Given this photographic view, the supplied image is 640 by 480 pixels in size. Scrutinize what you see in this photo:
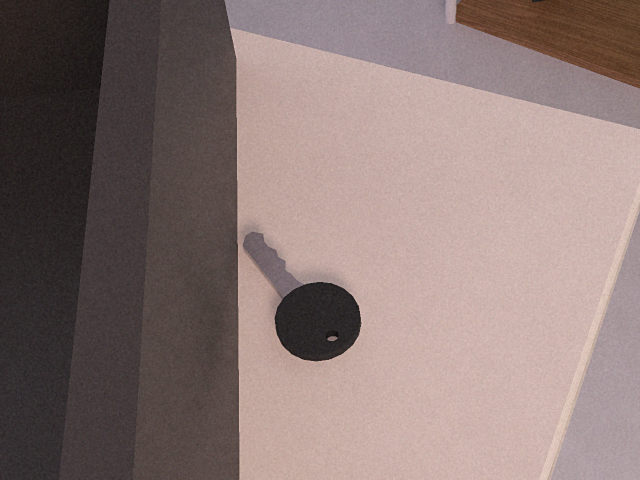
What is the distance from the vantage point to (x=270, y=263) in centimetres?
33.2

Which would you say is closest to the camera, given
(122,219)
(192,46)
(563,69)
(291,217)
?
(122,219)

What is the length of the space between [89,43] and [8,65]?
33 millimetres

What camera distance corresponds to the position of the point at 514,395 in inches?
11.80

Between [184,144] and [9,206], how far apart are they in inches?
5.20

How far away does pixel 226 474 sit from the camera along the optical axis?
26.7 cm

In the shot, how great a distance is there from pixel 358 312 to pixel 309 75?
11.2cm

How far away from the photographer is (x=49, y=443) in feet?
0.983

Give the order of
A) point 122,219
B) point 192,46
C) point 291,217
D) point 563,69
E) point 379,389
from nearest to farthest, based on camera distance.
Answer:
point 122,219 → point 192,46 → point 379,389 → point 291,217 → point 563,69

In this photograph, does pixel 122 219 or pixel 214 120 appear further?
pixel 214 120

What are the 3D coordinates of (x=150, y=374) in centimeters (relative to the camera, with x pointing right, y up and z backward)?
(-3.1, -2.5, -18.5)

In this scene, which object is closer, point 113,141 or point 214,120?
point 113,141

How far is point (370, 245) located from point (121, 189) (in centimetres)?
14.7

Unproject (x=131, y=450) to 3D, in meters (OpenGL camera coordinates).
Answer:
(-0.031, -0.035, -0.167)

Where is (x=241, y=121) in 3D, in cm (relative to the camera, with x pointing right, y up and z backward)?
(-2.9, 4.4, -37.6)

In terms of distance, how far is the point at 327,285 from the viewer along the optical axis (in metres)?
0.324

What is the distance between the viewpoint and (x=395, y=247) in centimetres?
33.5

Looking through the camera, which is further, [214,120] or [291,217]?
[291,217]

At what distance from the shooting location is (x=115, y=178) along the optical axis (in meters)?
0.203

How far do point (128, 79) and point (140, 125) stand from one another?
0.015 metres

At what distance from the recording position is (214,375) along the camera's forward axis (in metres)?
0.262

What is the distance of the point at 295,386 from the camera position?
0.308 meters
